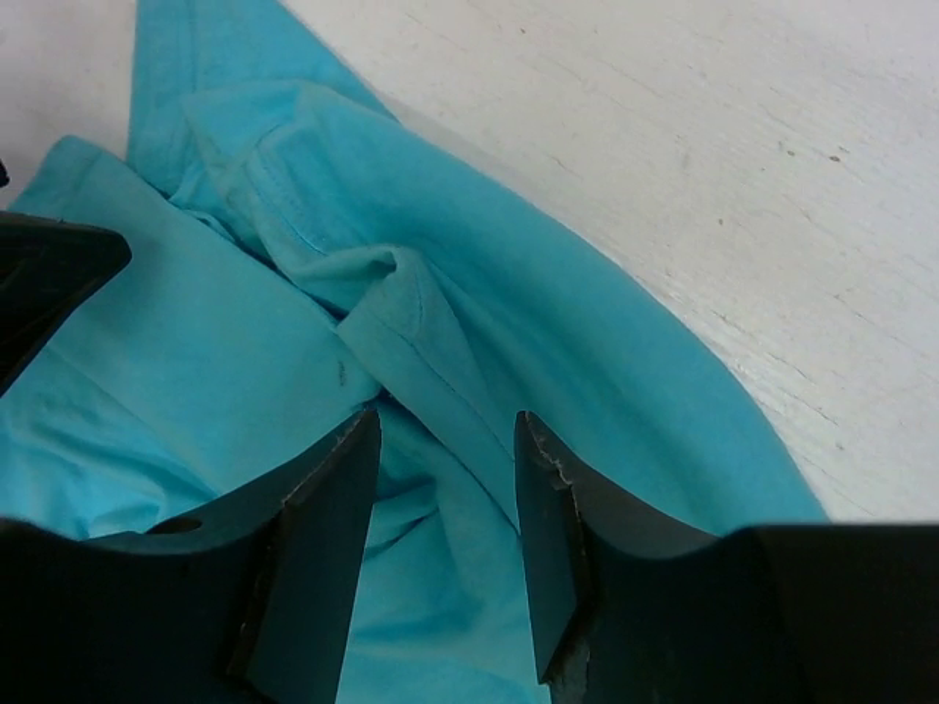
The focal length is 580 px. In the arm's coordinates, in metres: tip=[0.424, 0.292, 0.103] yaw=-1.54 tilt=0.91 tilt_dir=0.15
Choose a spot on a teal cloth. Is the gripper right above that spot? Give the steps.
Teal cloth: at (327, 267)
Where the gripper would land: (469, 413)
Gap right in the picture ≈ -0.047 m
Gap up in the picture ≈ 0.047 m
Picture right, in the arm's axes = (cos(yaw), sin(yaw)) = (cos(-1.54), sin(-1.54)) = (0.031, -1.000)
Picture up, in the arm's axes = (-sin(yaw), cos(yaw)) = (1.000, 0.031)
Move = gap right × picture right + gap up × picture up = -0.047 × (0.031, -1.000) + 0.047 × (1.000, 0.031) = (0.046, 0.048) m
New position = tip + move = (0.424, 0.292) + (0.046, 0.048) = (0.470, 0.340) m
Length of the move = √(0.046² + 0.048²) = 0.066 m
Lined up (within 0.02 m)? 0.066 ≥ 0.02, so no
